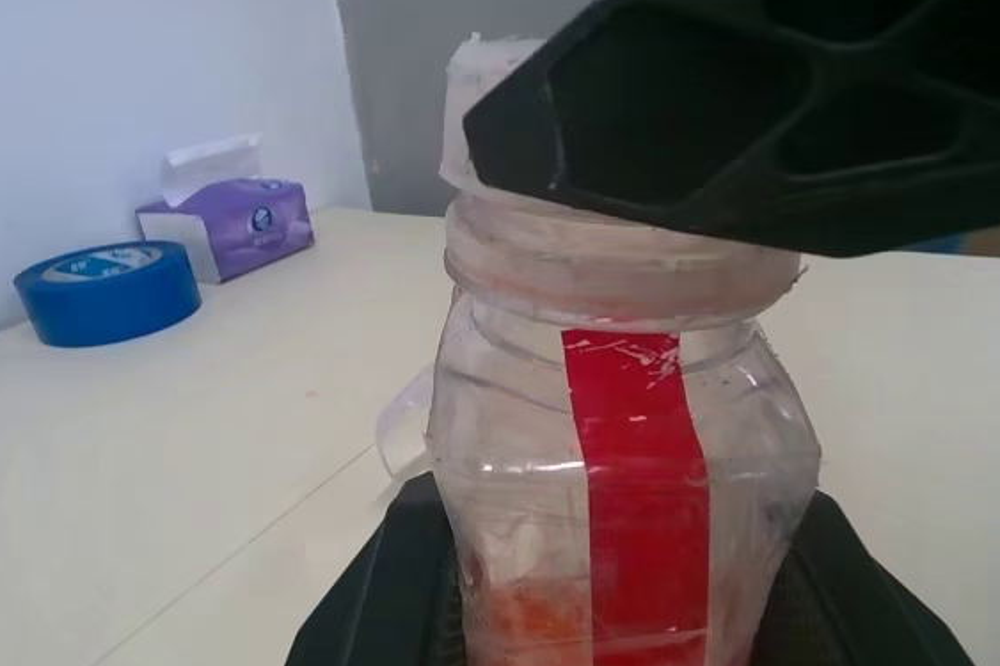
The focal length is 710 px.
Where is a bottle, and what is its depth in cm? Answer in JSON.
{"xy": [626, 455], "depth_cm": 6.2}
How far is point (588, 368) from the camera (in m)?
0.065
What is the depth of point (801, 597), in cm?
6.6
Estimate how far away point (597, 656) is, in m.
0.070
